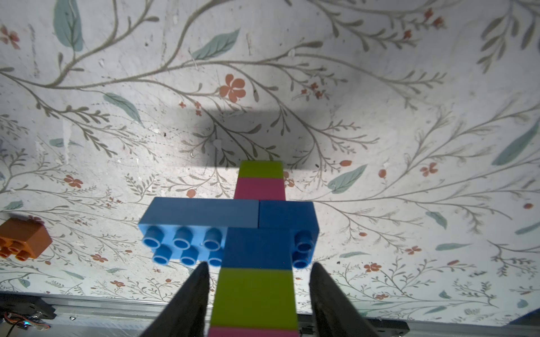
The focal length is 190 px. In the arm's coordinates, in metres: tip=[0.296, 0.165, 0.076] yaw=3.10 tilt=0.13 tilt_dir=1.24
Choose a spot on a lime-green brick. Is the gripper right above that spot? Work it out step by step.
Lime-green brick: at (254, 169)
Where the gripper would land: (266, 180)
Offset right in the image ≈ -0.009 m
Offset up in the image ≈ 0.017 m
Image right, in the arm's axes = (cos(yaw), sin(yaw)) = (cos(3.10), sin(3.10)) = (-0.999, 0.042)
Image up, in the arm's axes = (-sin(yaw), cos(yaw)) = (-0.042, -0.999)
Move = offset right × image right + offset up × image up = -0.009 × (-0.999, 0.042) + 0.017 × (-0.042, -0.999) = (0.008, -0.017) m
Goal = tip + move = (0.296, 0.165) + (0.008, -0.017) = (0.304, 0.148) m
Length of the move = √(0.008² + (-0.017)²) = 0.019 m
Lined up (within 0.02 m)? 0.019 < 0.02, so yes
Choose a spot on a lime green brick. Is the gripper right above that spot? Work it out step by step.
Lime green brick: at (254, 302)
Where the gripper would land: (266, 180)
Offset right in the image ≈ -0.003 m
Offset up in the image ≈ 0.014 m (as if seen from straight overhead; perspective puts the point's pixel below the landing spot)
Image right, in the arm's axes = (cos(yaw), sin(yaw)) = (cos(3.10), sin(3.10)) = (-0.999, 0.042)
Image up, in the arm's axes = (-sin(yaw), cos(yaw)) = (-0.042, -0.999)
Move = offset right × image right + offset up × image up = -0.003 × (-0.999, 0.042) + 0.014 × (-0.042, -0.999) = (0.002, -0.014) m
Goal = tip + move = (0.296, 0.165) + (0.002, -0.014) = (0.298, 0.151) m
Length of the move = √(0.002² + (-0.014)²) = 0.014 m
Lined up (within 0.02 m)? 0.014 < 0.02, so yes
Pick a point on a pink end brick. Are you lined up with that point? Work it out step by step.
Pink end brick: at (254, 188)
Where the gripper would land: (266, 180)
Offset right in the image ≈ -0.008 m
Offset up in the image ≈ 0.016 m (as if seen from straight overhead; perspective puts the point's pixel below the landing spot)
Image right, in the arm's axes = (cos(yaw), sin(yaw)) = (cos(3.10), sin(3.10)) = (-0.999, 0.042)
Image up, in the arm's axes = (-sin(yaw), cos(yaw)) = (-0.042, -0.999)
Move = offset right × image right + offset up × image up = -0.008 × (-0.999, 0.042) + 0.016 × (-0.042, -0.999) = (0.007, -0.016) m
Goal = tip + move = (0.296, 0.165) + (0.007, -0.016) = (0.303, 0.149) m
Length of the move = √(0.007² + (-0.016)²) = 0.017 m
Lined up (within 0.02 m)? 0.017 < 0.02, so yes
